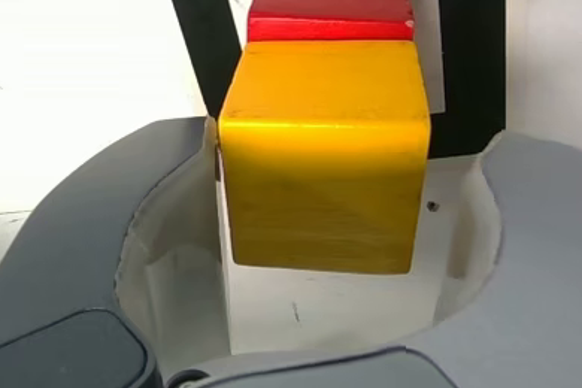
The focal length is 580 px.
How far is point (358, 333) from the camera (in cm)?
26.3
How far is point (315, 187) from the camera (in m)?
0.118
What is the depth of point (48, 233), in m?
0.089
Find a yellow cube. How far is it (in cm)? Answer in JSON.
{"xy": [326, 120], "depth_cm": 11.2}
